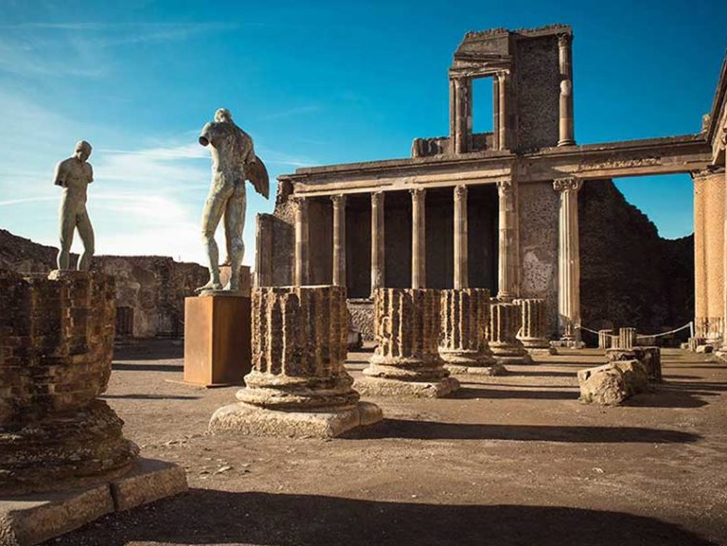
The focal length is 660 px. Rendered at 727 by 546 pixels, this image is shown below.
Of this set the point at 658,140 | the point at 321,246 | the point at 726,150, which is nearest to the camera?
the point at 726,150

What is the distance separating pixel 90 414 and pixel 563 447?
367 cm

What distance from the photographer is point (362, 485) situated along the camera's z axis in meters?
4.10

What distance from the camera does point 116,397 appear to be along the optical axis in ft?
26.1

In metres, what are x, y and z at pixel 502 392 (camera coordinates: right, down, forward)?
(1.87, 1.62, 9.09)

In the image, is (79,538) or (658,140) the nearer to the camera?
(79,538)

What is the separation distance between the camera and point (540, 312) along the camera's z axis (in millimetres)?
18702

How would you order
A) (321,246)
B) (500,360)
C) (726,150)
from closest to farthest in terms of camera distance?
(500,360) → (726,150) → (321,246)

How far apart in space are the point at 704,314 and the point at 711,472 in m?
18.2

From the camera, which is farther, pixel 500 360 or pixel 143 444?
pixel 500 360

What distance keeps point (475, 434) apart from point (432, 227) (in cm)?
2439

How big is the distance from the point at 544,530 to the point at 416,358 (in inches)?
210

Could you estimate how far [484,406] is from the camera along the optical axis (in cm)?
780

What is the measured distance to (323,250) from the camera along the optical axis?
28.8 meters

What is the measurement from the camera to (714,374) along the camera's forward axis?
11752 millimetres

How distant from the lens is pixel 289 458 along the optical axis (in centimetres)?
486

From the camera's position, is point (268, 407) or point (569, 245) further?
point (569, 245)

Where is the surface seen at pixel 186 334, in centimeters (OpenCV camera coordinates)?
(-248, 85, 914)

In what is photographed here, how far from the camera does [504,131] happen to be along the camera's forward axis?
27209 millimetres

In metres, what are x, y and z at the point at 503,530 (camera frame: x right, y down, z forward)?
(0.68, 1.26, 3.30)

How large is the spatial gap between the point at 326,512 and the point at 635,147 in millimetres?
21510

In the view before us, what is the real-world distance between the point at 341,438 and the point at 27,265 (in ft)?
59.8

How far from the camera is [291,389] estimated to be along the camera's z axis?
6008 millimetres
